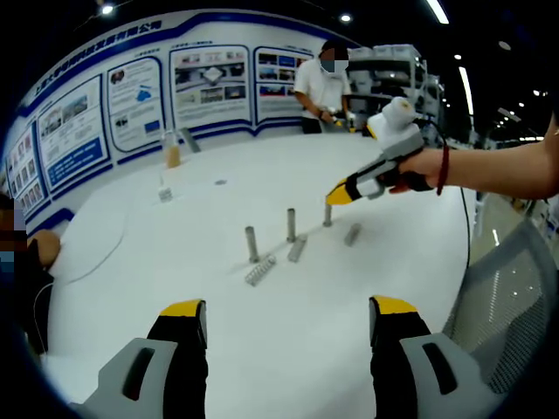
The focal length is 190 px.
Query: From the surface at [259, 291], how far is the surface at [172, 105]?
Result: 85.9 inches
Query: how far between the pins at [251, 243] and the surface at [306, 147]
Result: 30.9 inches
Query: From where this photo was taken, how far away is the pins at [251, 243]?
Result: 9.6 inches
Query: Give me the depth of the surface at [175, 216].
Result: 14.7 inches
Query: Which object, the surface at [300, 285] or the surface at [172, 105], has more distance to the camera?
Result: the surface at [172, 105]
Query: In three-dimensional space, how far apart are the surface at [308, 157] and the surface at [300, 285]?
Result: 23.8 inches
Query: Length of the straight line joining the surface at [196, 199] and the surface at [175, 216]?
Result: 3.4 inches
